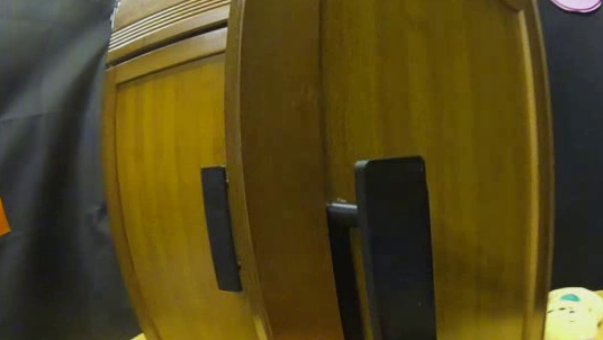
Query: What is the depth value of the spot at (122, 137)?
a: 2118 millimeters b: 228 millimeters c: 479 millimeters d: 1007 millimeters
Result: c: 479 millimeters
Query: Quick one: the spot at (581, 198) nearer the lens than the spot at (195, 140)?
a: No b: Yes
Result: a: No
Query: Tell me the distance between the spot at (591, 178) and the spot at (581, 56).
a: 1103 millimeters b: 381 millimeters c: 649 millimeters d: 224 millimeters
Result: b: 381 millimeters
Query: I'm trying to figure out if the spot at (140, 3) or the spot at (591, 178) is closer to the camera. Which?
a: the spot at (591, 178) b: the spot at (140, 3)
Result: b: the spot at (140, 3)
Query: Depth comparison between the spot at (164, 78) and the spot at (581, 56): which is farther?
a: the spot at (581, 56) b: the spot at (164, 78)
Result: a: the spot at (581, 56)
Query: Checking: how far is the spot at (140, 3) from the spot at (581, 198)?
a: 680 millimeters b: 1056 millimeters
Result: b: 1056 millimeters
